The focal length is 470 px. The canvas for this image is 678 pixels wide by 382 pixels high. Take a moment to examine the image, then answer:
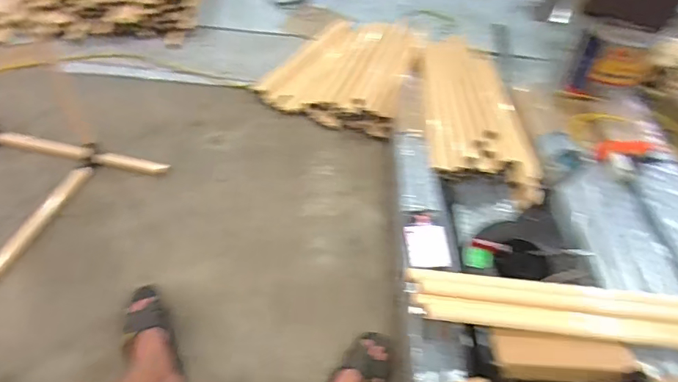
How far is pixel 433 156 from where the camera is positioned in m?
1.238

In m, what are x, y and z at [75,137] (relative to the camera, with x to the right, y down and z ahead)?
(-0.796, -0.161, 1.431)

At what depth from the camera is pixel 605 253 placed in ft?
3.543

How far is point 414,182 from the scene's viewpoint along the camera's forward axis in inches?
47.23

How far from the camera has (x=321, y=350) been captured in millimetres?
1045

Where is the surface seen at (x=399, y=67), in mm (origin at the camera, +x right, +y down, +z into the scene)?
(216, -441, 1674)

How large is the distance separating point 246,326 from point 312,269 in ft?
0.683

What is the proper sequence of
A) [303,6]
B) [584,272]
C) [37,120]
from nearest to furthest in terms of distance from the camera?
[584,272] → [37,120] → [303,6]

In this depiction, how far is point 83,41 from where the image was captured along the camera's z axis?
6.153 feet

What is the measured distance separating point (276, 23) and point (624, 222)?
180.3 centimetres

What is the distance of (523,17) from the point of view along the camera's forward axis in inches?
82.34

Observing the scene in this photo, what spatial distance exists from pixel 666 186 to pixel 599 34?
0.558 metres

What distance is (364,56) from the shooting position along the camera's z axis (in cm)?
176.5

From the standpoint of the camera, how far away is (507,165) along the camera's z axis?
125.4 cm

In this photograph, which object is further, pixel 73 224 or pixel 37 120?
pixel 37 120

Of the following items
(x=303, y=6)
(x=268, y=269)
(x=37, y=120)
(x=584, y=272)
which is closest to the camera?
(x=584, y=272)

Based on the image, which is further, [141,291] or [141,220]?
[141,220]

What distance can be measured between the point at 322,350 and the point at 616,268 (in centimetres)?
68.9

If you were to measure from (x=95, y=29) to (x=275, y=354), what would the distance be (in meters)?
1.561

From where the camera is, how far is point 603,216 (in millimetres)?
1123

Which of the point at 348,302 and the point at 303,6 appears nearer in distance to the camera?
the point at 348,302

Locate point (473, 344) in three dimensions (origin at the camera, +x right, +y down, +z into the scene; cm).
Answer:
(28.0, 31.8, 97.8)

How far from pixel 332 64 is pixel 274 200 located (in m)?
0.675
